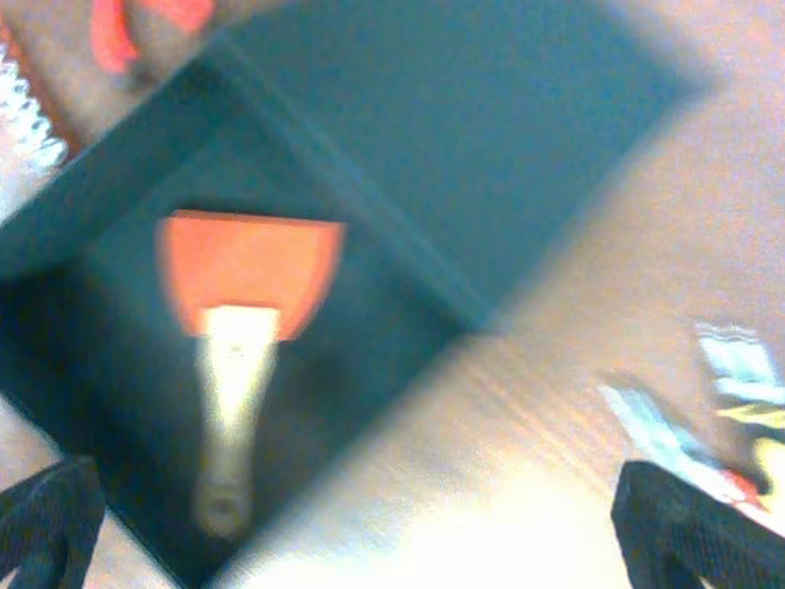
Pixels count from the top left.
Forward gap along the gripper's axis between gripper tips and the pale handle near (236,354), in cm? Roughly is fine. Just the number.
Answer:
19
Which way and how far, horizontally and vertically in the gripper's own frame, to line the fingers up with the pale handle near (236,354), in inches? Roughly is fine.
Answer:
3 left and 3 down
